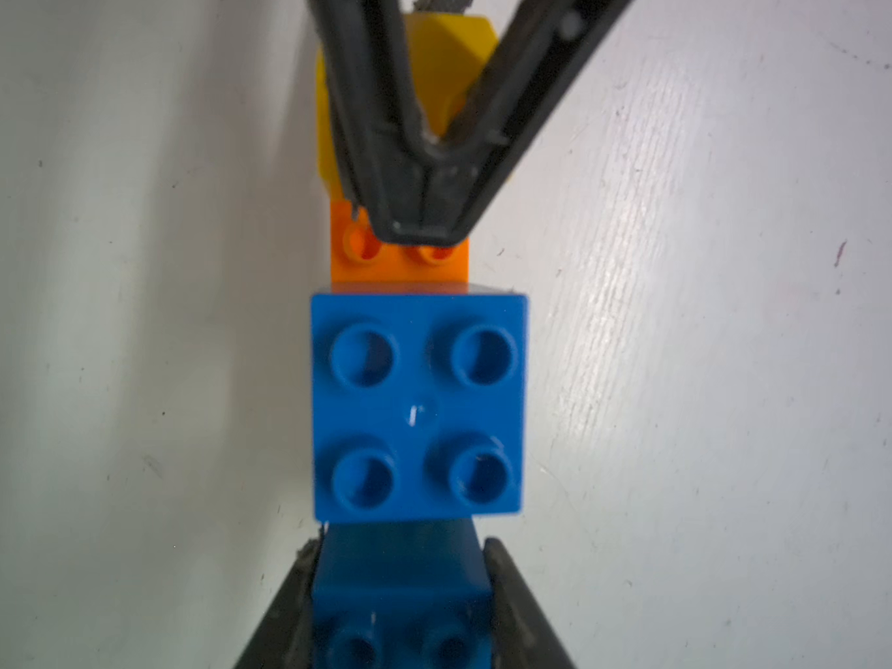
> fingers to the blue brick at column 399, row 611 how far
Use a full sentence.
Measured from the fingertips, the blue brick at column 399, row 611 is 0.023 metres away.
